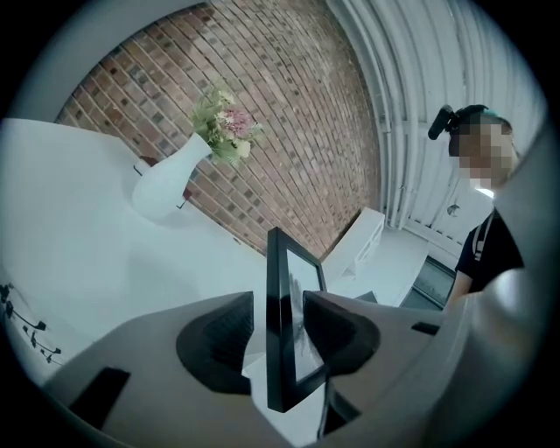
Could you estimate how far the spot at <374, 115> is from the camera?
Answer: ~1.027 meters
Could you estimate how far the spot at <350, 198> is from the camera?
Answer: ~1.323 meters
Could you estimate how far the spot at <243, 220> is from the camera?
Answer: ~0.758 meters
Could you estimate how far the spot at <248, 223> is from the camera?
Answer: ~0.782 meters
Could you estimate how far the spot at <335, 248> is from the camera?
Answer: ~1.434 meters
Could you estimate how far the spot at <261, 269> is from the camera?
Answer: ~0.622 meters
